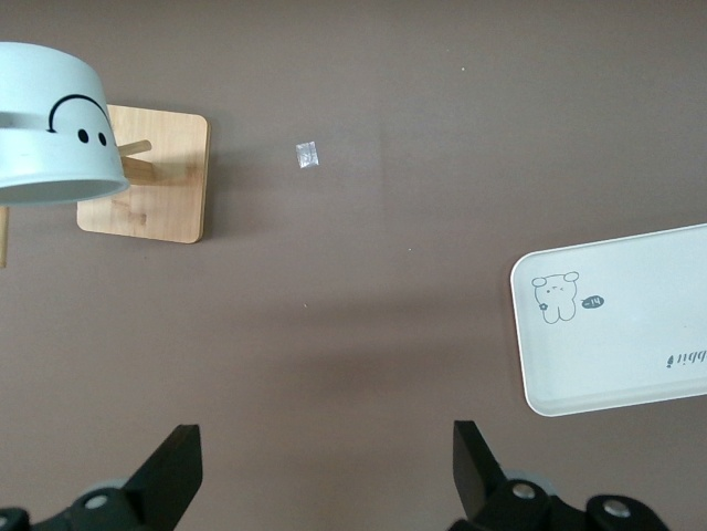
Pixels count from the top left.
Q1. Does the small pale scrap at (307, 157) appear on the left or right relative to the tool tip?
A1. For the small pale scrap at (307, 157), it's left.

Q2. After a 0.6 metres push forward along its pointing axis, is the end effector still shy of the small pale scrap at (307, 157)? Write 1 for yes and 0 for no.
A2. 0

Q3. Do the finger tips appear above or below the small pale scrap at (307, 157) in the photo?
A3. The finger tips appear below the small pale scrap at (307, 157) in the photo.

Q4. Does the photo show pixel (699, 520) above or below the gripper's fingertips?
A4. Pixel (699, 520) appears below the gripper's fingertips in the photo.

